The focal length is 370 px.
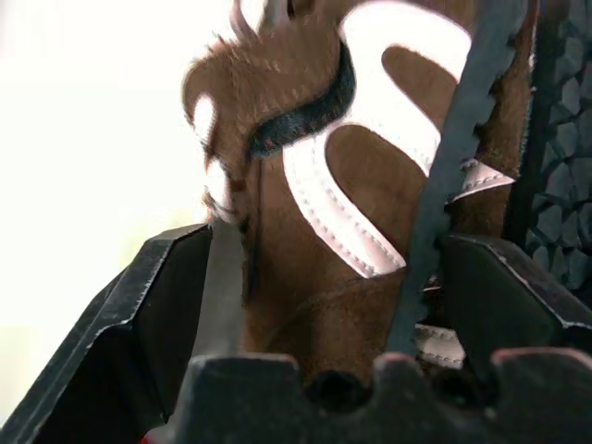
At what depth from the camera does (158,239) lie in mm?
80

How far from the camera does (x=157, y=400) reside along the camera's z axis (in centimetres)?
6.5

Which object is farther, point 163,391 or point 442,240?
point 442,240

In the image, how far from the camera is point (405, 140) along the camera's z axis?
0.319 feet

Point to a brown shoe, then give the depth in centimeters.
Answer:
[370,231], 9.8 centimeters

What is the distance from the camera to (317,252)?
0.327 ft

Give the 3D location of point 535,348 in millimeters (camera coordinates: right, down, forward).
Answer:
(43, 22, 63)

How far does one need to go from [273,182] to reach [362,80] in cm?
3.7

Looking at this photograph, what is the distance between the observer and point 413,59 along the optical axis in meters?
0.101

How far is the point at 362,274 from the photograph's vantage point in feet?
0.321

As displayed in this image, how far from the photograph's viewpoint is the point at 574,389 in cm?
5.1

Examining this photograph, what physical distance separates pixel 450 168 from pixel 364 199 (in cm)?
2.4

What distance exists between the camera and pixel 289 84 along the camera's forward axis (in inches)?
3.92

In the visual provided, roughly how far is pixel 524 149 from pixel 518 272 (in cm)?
5.5

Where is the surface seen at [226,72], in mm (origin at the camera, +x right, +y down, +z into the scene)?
(-17, -39, 94)

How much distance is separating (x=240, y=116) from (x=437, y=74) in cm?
5.5

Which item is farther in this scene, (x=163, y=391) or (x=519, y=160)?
(x=519, y=160)
